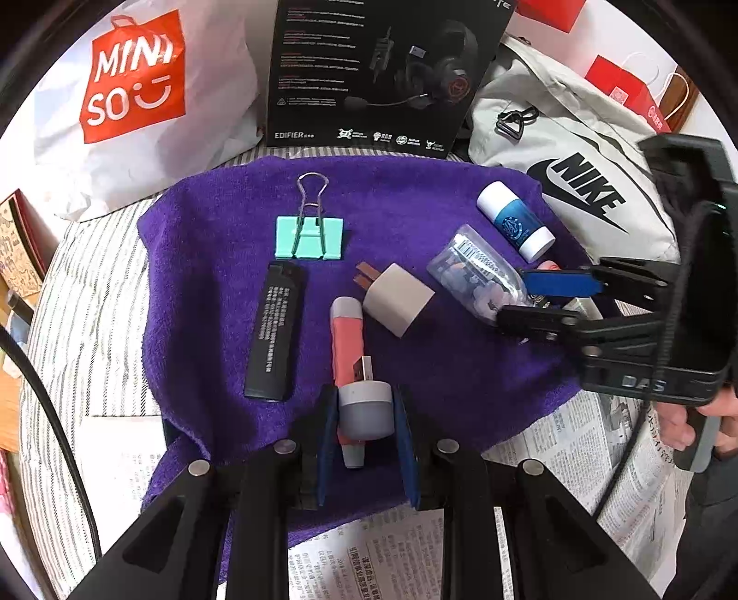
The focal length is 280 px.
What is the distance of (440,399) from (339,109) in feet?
0.874

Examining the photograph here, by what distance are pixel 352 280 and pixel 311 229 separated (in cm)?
4.1

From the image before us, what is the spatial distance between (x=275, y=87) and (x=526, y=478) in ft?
1.008

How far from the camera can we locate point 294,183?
0.602 ft

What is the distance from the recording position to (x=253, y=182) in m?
0.170

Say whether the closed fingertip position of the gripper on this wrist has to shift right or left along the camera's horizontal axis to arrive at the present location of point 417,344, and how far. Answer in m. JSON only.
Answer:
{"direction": "right", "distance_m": 0.031}

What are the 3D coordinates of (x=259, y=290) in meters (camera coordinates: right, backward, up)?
(-0.062, -0.158, 0.018)

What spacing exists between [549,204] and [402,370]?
28.1cm

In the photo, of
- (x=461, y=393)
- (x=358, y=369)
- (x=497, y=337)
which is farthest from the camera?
(x=497, y=337)

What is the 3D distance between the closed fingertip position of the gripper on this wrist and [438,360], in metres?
0.054

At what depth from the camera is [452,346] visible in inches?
6.55

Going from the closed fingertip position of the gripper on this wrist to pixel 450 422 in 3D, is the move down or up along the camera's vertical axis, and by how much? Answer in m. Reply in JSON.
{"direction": "down", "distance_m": 0.021}

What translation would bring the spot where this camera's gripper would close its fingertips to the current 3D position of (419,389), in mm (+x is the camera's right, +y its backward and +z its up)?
(30, -19, -3)

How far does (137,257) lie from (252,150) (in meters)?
0.159

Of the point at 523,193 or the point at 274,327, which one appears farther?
the point at 523,193

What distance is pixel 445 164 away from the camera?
0.709ft

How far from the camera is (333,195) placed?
0.200 meters

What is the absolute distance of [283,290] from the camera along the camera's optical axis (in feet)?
0.490

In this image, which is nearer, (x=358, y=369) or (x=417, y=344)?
(x=358, y=369)

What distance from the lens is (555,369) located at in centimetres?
17.4

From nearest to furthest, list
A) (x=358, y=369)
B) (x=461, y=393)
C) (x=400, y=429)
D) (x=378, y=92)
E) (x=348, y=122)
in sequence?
1. (x=400, y=429)
2. (x=358, y=369)
3. (x=461, y=393)
4. (x=378, y=92)
5. (x=348, y=122)

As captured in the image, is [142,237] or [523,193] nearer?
[142,237]

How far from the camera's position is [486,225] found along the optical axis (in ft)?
0.765

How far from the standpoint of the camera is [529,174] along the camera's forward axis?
25.3 centimetres

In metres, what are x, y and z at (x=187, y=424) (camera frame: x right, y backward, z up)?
(-0.069, -0.090, -0.041)

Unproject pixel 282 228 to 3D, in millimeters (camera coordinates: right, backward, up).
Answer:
(-50, -163, 56)
